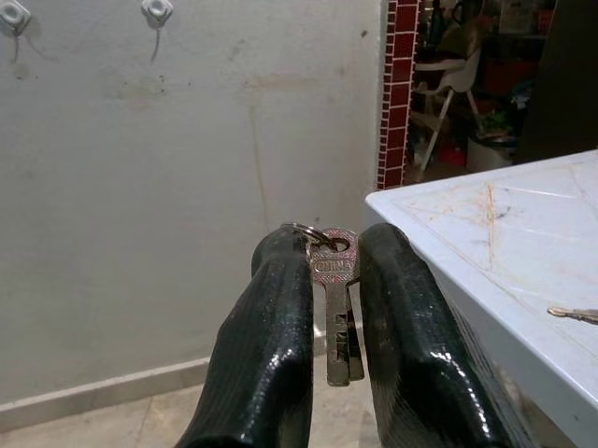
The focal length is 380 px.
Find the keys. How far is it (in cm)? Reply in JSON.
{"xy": [335, 308], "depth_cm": 9.4}
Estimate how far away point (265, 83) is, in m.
0.812
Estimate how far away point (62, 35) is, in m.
0.679
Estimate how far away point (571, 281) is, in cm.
33.7
